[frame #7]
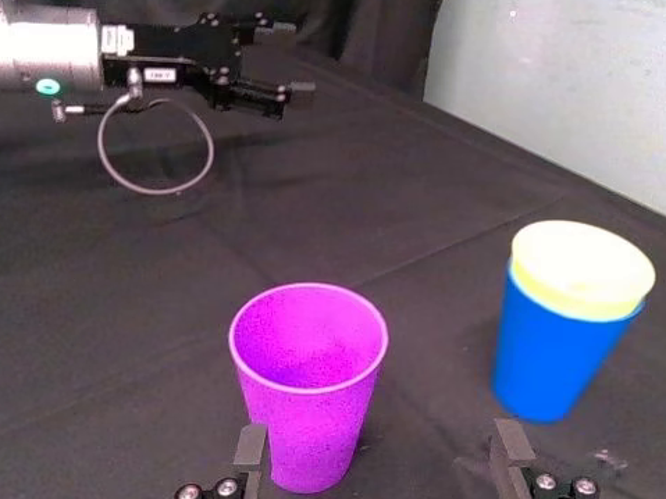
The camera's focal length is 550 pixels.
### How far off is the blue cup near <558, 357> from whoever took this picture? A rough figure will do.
Looking through the camera, the blue cup near <558, 357> is about 251 mm away.

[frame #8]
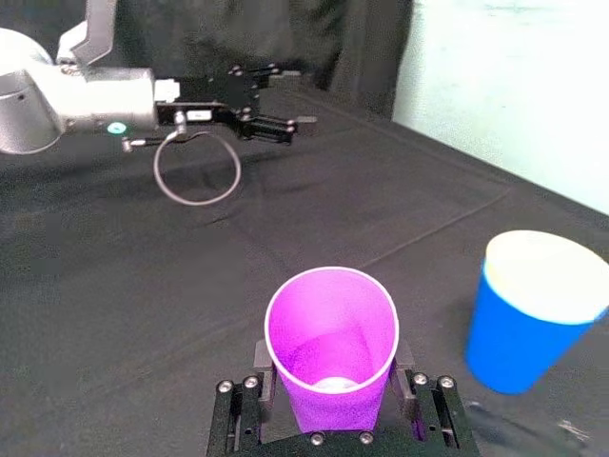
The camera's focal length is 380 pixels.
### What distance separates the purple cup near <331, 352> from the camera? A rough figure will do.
The scene depth at the purple cup near <331, 352> is 202 mm.

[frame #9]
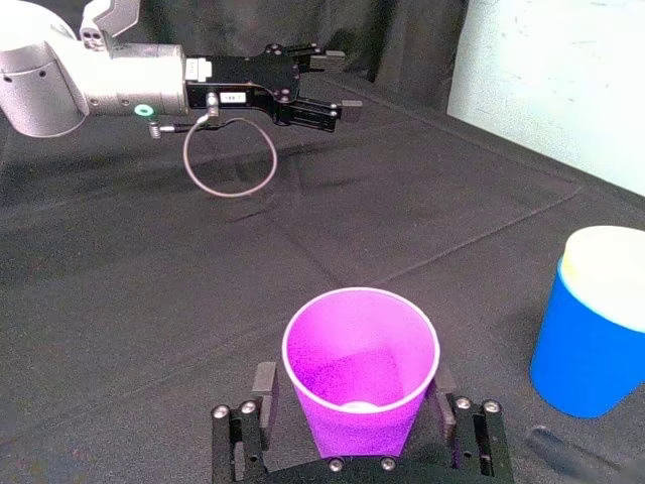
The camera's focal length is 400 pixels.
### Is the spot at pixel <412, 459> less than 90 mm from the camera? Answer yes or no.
no

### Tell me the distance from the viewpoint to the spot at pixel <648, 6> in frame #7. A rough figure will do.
The z-distance from the camera to the spot at pixel <648, 6> in frame #7 is 692 mm.

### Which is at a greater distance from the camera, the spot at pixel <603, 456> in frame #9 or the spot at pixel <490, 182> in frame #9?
Out of the spot at pixel <603, 456> in frame #9 and the spot at pixel <490, 182> in frame #9, the one further from the camera is the spot at pixel <490, 182> in frame #9.

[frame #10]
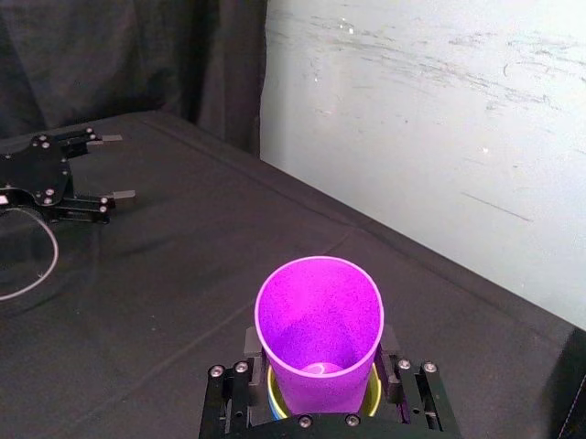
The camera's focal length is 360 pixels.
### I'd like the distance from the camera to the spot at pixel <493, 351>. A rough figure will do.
The spot at pixel <493, 351> has a depth from the camera of 331 mm.

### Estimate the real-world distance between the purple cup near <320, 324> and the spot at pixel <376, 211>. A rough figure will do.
A string stretched from the purple cup near <320, 324> to the spot at pixel <376, 211> would measure 663 mm.

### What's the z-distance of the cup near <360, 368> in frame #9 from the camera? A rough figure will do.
In camera coordinates, the cup near <360, 368> in frame #9 has a depth of 209 mm.

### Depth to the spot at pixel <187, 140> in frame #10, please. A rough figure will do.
The distance from the camera to the spot at pixel <187, 140> in frame #10 is 676 mm.

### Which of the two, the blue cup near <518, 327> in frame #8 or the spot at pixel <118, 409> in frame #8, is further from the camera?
Comparing how far the blue cup near <518, 327> in frame #8 and the spot at pixel <118, 409> in frame #8 are from the camera, the farther is the spot at pixel <118, 409> in frame #8.

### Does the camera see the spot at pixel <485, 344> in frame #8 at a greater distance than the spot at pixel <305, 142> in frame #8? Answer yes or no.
no

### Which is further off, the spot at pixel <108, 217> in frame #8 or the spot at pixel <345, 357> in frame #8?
Of the pair the spot at pixel <108, 217> in frame #8 and the spot at pixel <345, 357> in frame #8, the one farther out is the spot at pixel <108, 217> in frame #8.

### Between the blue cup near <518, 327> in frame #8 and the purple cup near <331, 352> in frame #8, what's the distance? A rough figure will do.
The distance of the blue cup near <518, 327> in frame #8 from the purple cup near <331, 352> in frame #8 is about 102 mm.

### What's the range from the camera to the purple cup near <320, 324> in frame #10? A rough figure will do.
From the lens, the purple cup near <320, 324> in frame #10 is about 196 mm away.

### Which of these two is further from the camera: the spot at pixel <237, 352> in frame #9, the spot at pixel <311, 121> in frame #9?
Of the two, the spot at pixel <237, 352> in frame #9 and the spot at pixel <311, 121> in frame #9, the farther is the spot at pixel <311, 121> in frame #9.

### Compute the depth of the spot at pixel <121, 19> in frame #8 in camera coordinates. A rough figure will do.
Looking through the camera, the spot at pixel <121, 19> in frame #8 is about 683 mm away.

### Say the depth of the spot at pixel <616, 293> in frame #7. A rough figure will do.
From the lens, the spot at pixel <616, 293> in frame #7 is about 235 mm away.

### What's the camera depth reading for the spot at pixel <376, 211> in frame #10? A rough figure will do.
The range from the camera to the spot at pixel <376, 211> in frame #10 is 831 mm.

